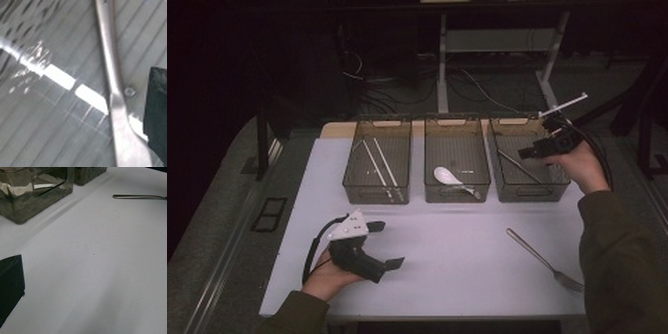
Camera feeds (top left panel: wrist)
What's the depth of the metal utensil at (x=119, y=111) in this frame (cm)? 21.0
what is distance of the spot at pixel (x=137, y=60) to the camera
Measure in cm. 22.6
How far away from the viewer does the spot at pixel (x=11, y=111) sit (cm)? 20.9
How far apart, point to point, are the metal utensil at (x=119, y=111) and the spot at pixel (x=36, y=82) (cm)? 5.7
Camera-to-spot at pixel (x=36, y=82) range (cm)? 21.6
For this image, determine the depth of the spot at pixel (x=88, y=61). Measure in cm. 22.2
